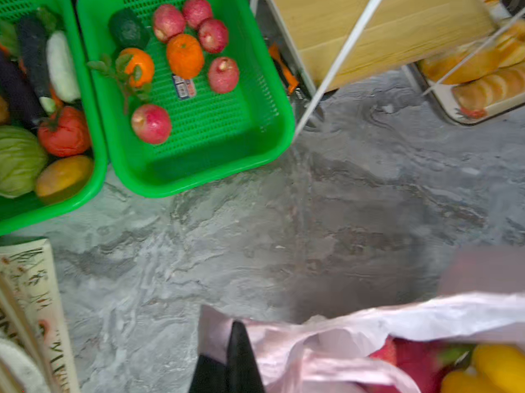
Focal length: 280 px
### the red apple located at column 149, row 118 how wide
Approximately 0.062 m

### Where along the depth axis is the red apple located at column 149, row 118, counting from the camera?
Approximately 0.432 m

